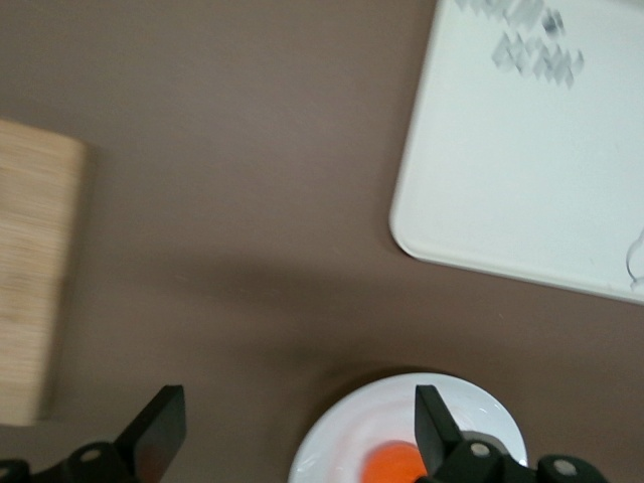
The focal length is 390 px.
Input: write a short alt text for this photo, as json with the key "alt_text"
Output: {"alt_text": "overhead view of a brown surface with a wooden board, a white board and a round white dish holding something orange, with black gripper fingers at the bottom"}
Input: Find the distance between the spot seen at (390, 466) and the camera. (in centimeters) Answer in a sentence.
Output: I'd estimate 36.1cm.
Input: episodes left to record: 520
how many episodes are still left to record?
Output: 520 episodes
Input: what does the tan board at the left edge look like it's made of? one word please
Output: wood
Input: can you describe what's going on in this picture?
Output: a gripper with two black fingers is over a brown surface, with one finger overlapping a round white dish that has something bright orange in it. there's a light wooden board at the left edge and a white rounded-corner board with grey markings at the top right.
